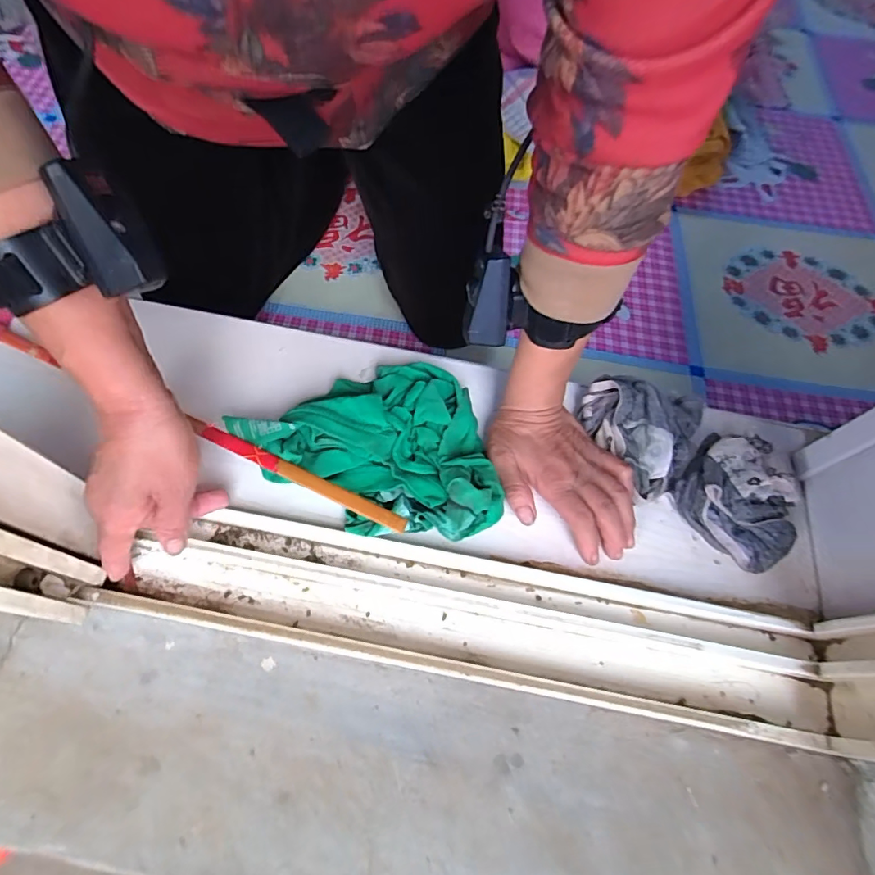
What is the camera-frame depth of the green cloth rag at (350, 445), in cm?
42.4
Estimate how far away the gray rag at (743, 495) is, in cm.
43.1
